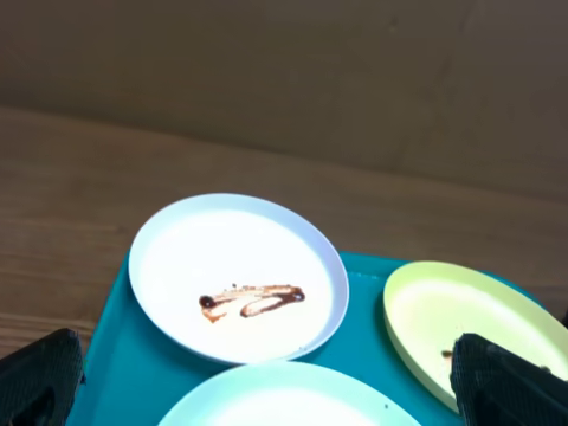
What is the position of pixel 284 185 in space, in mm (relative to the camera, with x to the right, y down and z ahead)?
(0, -38, 530)

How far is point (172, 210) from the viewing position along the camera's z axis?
351 mm

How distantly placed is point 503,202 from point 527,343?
350 mm

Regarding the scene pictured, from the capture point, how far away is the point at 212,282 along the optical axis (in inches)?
12.87

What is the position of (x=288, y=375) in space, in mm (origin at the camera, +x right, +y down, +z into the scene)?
(3, 109, 257)

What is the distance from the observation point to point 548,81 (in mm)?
589

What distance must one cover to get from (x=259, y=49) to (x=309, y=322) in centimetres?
38.1

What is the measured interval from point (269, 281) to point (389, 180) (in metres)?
0.36

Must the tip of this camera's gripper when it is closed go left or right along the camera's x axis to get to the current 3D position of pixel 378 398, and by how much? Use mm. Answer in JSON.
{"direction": "right", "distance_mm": 67}

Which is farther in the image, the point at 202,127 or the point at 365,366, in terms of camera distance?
the point at 202,127

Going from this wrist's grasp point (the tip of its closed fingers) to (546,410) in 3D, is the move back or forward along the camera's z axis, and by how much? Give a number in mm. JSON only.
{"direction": "back", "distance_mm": 28}

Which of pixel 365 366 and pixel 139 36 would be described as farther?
pixel 139 36

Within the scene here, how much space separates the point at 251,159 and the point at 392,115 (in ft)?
0.74

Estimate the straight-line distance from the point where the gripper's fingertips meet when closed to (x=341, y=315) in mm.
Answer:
227

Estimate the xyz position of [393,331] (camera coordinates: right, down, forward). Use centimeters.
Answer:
(8.9, 9.7, 31.6)

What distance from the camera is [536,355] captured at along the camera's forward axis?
13.99 inches

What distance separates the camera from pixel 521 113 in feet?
2.02

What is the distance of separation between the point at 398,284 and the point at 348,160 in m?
0.30

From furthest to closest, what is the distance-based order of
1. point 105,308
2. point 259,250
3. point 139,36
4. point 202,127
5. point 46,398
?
point 202,127 > point 139,36 > point 259,250 > point 105,308 > point 46,398

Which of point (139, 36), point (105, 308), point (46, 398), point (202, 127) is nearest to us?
point (46, 398)

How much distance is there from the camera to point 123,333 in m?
0.27

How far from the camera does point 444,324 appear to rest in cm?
36.1

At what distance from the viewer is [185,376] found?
0.845ft

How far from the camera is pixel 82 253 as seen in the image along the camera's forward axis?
1.093ft

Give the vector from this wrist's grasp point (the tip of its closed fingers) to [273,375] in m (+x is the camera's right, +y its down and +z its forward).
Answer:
(-0.002, 0.074, 0.160)

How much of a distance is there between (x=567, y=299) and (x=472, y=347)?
0.47 meters

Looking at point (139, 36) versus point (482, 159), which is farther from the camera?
point (482, 159)
